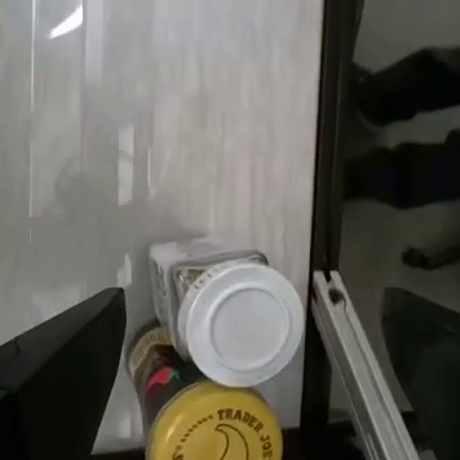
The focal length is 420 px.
Input: Is the yellow-lidded jar located at (216, 433) a place that the black frame rail located at (328, 194) reaches by moving closer to the camera or farther from the camera?
Output: closer
Input: To end up at the yellow-lidded jar located at (216, 433), should the black frame rail located at (328, 194) be nudged left or right?
Output: left
Input: In the image, to move the black frame rail located at (328, 194) to the yellow-lidded jar located at (216, 433), is the direction down or up?
Output: down
